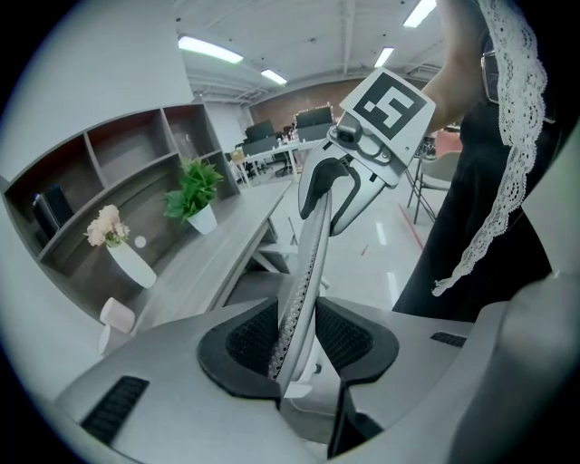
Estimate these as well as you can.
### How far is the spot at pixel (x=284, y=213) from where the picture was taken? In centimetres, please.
Around 72cm.

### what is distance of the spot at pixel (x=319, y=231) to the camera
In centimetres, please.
The depth is 15cm.

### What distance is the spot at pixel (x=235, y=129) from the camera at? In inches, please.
The depth is 151in.

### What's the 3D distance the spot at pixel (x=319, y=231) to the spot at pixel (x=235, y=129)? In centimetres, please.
Estimated: 549cm.

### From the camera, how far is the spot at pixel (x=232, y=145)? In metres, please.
Around 3.84m.

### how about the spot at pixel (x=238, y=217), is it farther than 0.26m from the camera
yes

